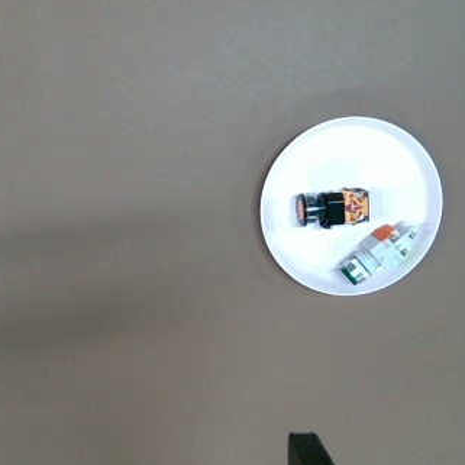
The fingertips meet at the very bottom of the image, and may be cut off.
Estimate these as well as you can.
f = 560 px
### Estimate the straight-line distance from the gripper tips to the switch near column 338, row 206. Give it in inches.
17.6 inches.

